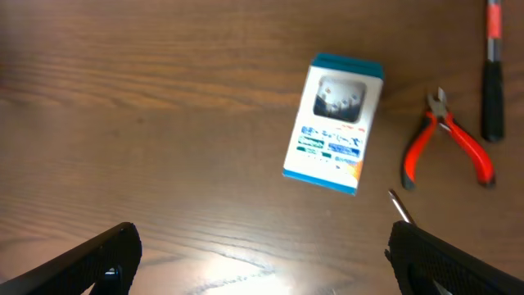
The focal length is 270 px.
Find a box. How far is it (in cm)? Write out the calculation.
Position in the image: (342, 88)
Edges: (318, 185), (350, 58)
Apparent span = √((350 - 318)² + (185 - 58)²) = 131 px
Physical span ≈ 14.3 cm
Distance = focal length · physical span / apparent span = 270 · 14.3 / 131 = 29.5 cm
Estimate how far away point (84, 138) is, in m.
0.359
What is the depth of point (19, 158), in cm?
37.7
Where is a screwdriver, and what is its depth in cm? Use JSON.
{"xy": [492, 87], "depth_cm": 26.2}
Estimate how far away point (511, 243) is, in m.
0.252
